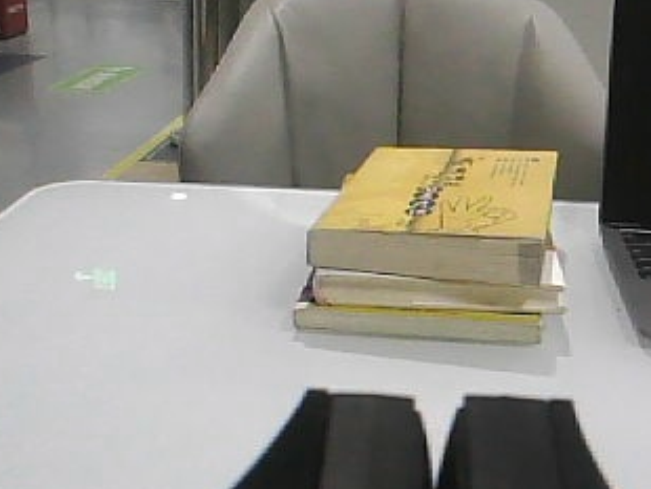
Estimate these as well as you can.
Find the depth of the point at column 61, row 307. (in cm) Round it. Return JSON. -> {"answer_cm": 68}
From where this photo was taken, how far away is the point at column 141, row 238? (in cm) Round it. Return JSON. -> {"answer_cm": 80}
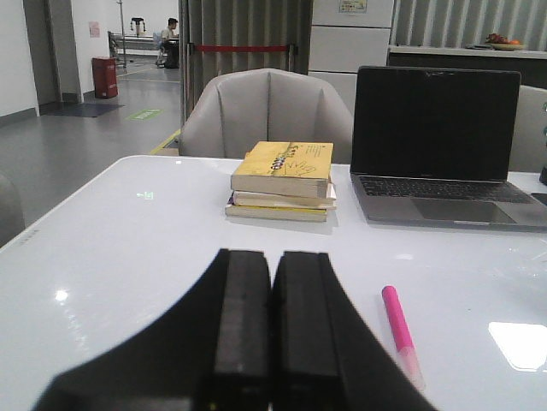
Find the depth of the point at column 336, row 159. (in cm) Round it. Return JSON. -> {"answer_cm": 110}
From where this photo was taken, how far away is the point at column 400, row 238? (in cm) Round it. Return JSON. -> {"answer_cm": 59}
